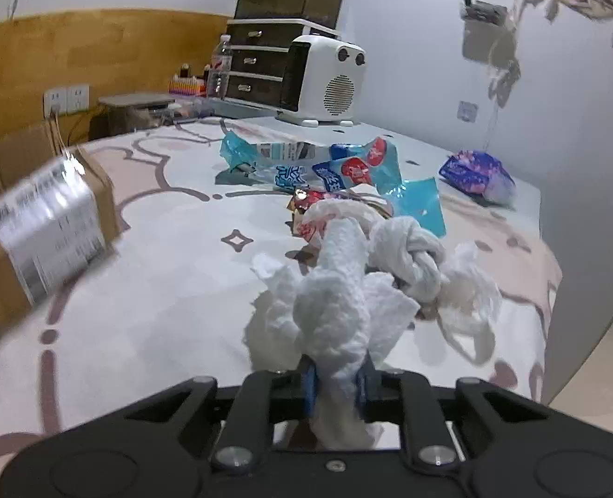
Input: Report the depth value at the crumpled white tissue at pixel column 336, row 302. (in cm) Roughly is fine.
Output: It's 11cm away.
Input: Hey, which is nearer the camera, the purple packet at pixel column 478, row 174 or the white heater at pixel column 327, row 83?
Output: The purple packet is nearer the lens.
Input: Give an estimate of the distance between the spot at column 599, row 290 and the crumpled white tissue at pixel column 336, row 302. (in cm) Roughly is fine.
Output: It comes to 105cm.
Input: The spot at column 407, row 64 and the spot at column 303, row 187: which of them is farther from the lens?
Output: The spot at column 407, row 64 is further.
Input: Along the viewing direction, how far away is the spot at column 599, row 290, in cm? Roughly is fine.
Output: About 74cm from the camera.
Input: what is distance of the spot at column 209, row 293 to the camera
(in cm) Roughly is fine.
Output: It's roughly 23cm from the lens.
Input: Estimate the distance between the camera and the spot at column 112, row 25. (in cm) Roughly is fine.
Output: Depth: 86cm.
